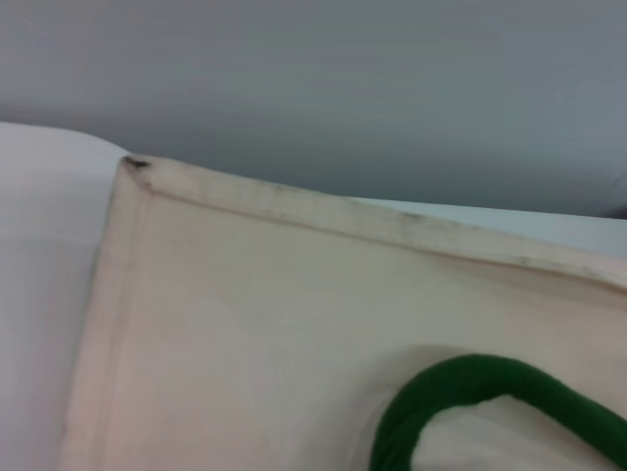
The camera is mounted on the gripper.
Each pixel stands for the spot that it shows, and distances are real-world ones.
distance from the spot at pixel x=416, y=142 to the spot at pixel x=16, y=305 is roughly 27.7 cm
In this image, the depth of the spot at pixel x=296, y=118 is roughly 39.8 cm.
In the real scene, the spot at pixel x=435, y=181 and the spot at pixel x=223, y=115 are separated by 17.3 cm, point to point.
